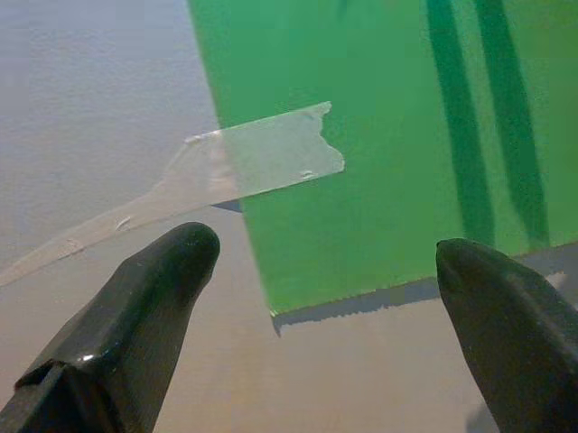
If you measured straight from the surface at (x=302, y=277) to the surface at (x=114, y=413) with a ruler, what would you get (cm)?
=> 21.3 cm
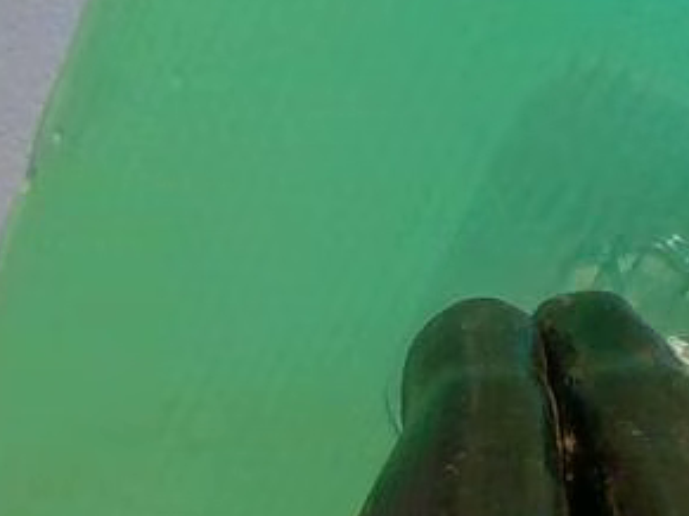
If you measured straight from the surface at (x=408, y=465) to the surface at (x=3, y=278) with a ruler, what would you get (cm)?
=> 11.8 cm
